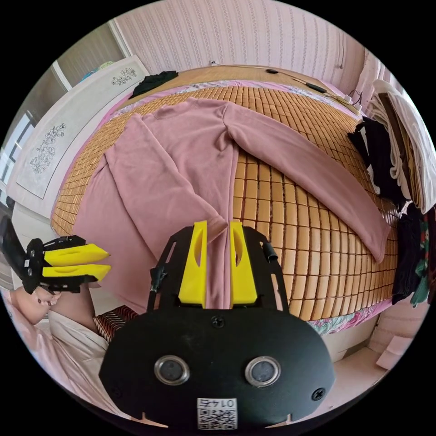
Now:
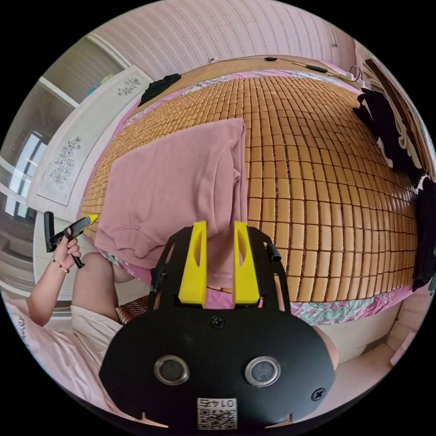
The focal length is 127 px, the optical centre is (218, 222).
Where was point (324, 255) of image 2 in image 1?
[311, 280]
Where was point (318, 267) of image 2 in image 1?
[306, 290]
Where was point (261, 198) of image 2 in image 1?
[255, 221]
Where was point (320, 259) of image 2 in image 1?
[309, 283]
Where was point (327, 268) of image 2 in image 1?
[314, 290]
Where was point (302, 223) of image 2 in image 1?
[294, 249]
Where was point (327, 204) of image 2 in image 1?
[317, 230]
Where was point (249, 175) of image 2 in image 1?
[243, 193]
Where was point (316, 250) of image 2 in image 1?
[305, 275]
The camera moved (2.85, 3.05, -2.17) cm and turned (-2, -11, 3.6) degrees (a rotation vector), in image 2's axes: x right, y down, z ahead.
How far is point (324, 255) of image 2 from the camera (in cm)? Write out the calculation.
Same point in image 1: (311, 280)
Lens distortion: too large to triangulate
Estimated depth ≈ 17.8 cm
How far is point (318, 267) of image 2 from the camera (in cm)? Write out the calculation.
Same point in image 1: (306, 290)
Lens distortion: too large to triangulate
Estimated depth ≈ 17.7 cm
